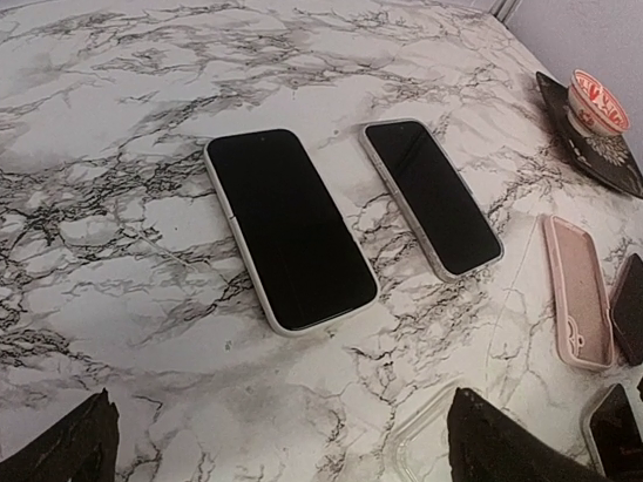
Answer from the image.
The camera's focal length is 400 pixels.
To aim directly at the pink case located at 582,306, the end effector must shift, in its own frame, down.
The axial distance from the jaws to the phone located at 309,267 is 14.4 centimeters.
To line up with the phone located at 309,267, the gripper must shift right.
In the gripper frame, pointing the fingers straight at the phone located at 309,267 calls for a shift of 1.7 centimeters to the right and 4.4 centimeters down.
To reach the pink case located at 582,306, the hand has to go right.
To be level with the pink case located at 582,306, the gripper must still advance 16.0 centimeters.
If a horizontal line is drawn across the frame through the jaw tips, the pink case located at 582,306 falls above it.
